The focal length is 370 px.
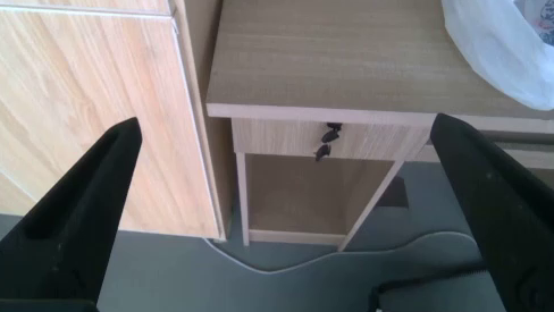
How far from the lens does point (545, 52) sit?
422mm

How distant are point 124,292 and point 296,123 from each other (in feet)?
2.583

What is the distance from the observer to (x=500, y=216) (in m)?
0.100

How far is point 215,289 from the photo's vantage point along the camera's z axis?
103.6cm

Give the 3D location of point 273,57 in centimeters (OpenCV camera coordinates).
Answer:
(-0.8, -13.6, 52.0)

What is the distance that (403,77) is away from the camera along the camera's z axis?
1.691ft

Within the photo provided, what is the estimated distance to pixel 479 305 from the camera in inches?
43.08

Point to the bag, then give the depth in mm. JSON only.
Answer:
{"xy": [522, 35], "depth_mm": 437}

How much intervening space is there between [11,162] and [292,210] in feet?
2.177

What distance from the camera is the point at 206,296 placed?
1.026 metres

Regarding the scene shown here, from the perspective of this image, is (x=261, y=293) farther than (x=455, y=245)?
No

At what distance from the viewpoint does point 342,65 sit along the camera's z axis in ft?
1.706

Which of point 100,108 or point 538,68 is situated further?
point 100,108

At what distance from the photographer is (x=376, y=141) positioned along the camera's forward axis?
1.857 feet

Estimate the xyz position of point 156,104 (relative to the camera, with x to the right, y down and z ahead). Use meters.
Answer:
(-0.174, -0.072, 0.523)

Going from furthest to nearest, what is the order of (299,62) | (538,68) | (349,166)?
(349,166) → (299,62) → (538,68)

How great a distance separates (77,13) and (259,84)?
0.744ft

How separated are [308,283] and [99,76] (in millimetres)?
808
